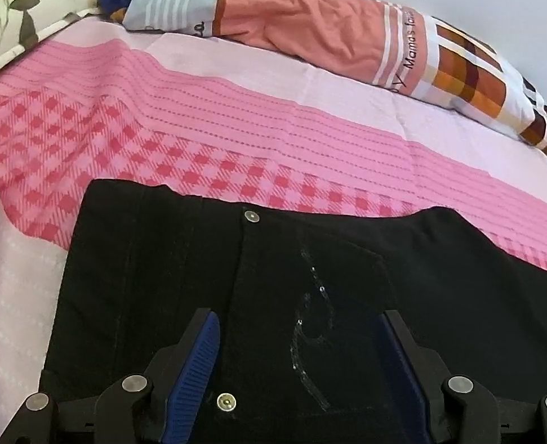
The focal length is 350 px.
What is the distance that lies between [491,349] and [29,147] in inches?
16.63

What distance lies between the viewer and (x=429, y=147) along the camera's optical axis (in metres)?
0.428

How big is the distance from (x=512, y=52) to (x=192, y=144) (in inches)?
27.82

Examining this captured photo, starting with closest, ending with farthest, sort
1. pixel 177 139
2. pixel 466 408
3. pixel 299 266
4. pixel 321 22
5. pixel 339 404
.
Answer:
pixel 466 408
pixel 339 404
pixel 299 266
pixel 177 139
pixel 321 22

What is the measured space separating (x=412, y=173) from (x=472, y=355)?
0.221 m

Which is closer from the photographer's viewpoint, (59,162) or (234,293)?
(234,293)

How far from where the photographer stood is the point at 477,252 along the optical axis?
0.277 meters

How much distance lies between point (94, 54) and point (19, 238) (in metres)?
0.289

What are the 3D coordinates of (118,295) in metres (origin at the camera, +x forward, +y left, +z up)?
(0.162, 0.079, -0.037)

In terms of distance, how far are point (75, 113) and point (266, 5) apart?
32.9cm

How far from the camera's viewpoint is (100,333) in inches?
5.91

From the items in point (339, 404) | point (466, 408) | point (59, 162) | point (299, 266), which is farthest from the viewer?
point (59, 162)

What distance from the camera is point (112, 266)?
0.167m

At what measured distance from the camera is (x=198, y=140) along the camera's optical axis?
0.316 m

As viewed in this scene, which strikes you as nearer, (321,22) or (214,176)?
(214,176)

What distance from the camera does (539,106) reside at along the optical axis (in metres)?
0.569

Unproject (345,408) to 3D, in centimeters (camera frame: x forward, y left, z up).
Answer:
(16.9, -3.8, -10.2)

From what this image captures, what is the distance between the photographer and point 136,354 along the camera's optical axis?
15.3 cm

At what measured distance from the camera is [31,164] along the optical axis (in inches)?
9.54

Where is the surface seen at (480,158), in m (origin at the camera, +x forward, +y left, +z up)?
(0.456, -0.311, 0.097)

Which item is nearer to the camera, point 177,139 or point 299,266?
point 299,266

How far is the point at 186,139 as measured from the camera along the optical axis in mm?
315

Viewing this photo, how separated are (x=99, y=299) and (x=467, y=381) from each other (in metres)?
0.162
